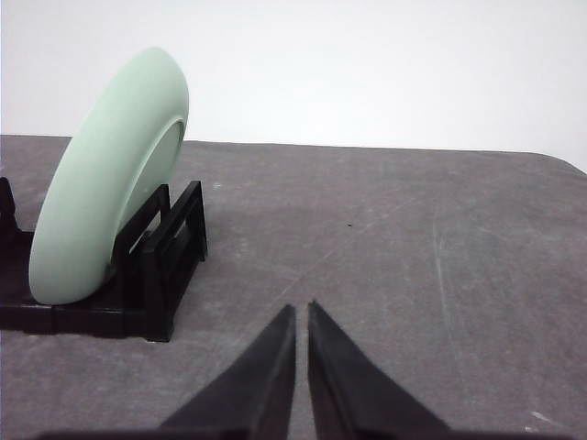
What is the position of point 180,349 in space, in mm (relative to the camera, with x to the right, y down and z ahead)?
(-86, 93, 296)

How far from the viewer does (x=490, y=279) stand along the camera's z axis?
0.38m

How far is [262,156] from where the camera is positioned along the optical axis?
2.181 feet

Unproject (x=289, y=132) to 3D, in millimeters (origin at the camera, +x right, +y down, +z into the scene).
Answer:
(-21, -149, 715)

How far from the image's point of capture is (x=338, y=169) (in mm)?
624

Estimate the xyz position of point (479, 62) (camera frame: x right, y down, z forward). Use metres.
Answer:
(0.277, -0.244, 0.651)

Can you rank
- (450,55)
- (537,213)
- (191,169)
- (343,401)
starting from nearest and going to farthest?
(343,401) < (537,213) < (191,169) < (450,55)

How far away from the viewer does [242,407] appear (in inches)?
2.85

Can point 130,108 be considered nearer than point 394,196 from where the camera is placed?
Yes

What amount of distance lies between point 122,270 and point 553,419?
29.1 cm

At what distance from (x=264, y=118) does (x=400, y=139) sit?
0.23m

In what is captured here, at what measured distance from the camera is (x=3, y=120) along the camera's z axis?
2.384 feet

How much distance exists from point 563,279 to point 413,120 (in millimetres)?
385

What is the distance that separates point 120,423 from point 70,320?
0.314 ft

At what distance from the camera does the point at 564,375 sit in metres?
0.28

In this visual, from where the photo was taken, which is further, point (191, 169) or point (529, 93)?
point (529, 93)

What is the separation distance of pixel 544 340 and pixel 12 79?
83.2 cm

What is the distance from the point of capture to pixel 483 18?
2.044 feet

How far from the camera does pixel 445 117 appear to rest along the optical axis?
69.2 cm

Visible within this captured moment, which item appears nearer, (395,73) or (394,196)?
(394,196)

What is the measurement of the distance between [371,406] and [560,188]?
24.47 inches

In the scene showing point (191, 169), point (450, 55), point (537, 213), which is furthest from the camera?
point (450, 55)

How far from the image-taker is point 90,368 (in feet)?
0.91
